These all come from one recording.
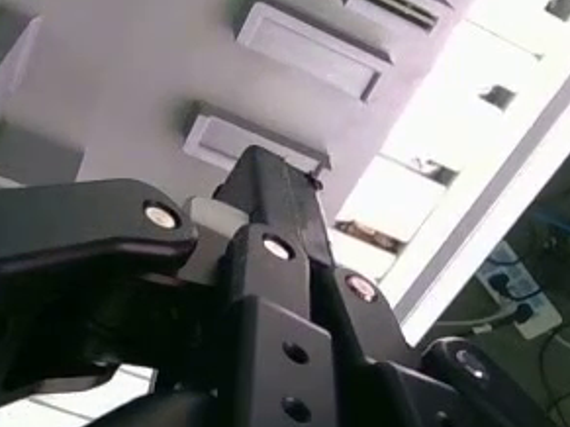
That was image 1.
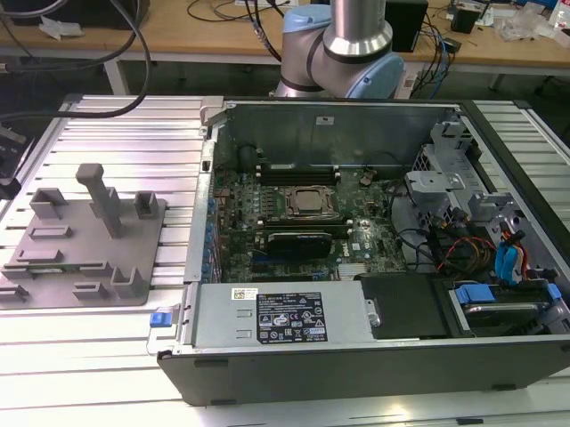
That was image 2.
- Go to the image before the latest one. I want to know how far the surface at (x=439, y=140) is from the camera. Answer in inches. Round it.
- Measured from the camera, the surface at (x=439, y=140) is 13 in away.
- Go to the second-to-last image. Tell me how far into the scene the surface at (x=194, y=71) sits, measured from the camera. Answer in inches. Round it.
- The distance from the camera to the surface at (x=194, y=71) is 12 in.
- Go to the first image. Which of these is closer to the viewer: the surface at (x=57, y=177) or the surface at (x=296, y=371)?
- Between the surface at (x=57, y=177) and the surface at (x=296, y=371), the one more in the foreground is the surface at (x=296, y=371).
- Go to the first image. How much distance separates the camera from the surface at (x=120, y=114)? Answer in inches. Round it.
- The distance from the camera to the surface at (x=120, y=114) comes out to 12 in.
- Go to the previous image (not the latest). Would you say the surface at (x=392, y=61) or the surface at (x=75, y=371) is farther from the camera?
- As for the surface at (x=392, y=61) and the surface at (x=75, y=371), the farther away is the surface at (x=392, y=61).
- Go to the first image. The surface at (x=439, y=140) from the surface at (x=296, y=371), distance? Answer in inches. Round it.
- The distance of the surface at (x=439, y=140) from the surface at (x=296, y=371) is about 10 in.
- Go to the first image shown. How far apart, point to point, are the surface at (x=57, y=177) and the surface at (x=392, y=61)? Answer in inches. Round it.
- The distance separating the surface at (x=57, y=177) and the surface at (x=392, y=61) is roughly 5 in.
